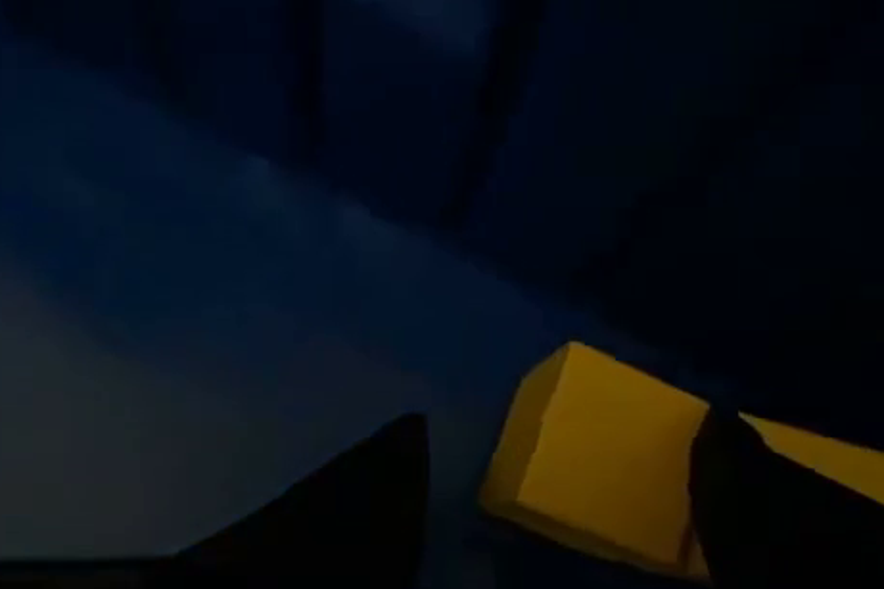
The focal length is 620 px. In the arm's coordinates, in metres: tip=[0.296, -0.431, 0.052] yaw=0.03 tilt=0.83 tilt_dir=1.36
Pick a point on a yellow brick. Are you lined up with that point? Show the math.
Yellow brick: at (599, 453)
Going straight down, the gripper lands at: (557, 445)
Gap right in the image ≈ 0.004 m
Gap up in the image ≈ -0.004 m
Image right, in the arm's axes = (cos(yaw), sin(yaw)) = (cos(0.03), sin(0.03)) = (1.000, 0.030)
Image up, in the arm's axes = (-sin(yaw), cos(yaw)) = (-0.030, 1.000)
Move = gap right × image right + gap up × image up = 0.004 × (1.000, 0.030) + (-0.004) × (-0.030, 1.000) = (0.004, -0.004) m
Target = tip + move = (0.296, -0.431) + (0.004, -0.004) = (0.300, -0.435) m
Length of the move = √(0.004² + (-0.004)²) = 0.006 m
Lined up (within 0.02 m)? 0.006 < 0.02, so yes
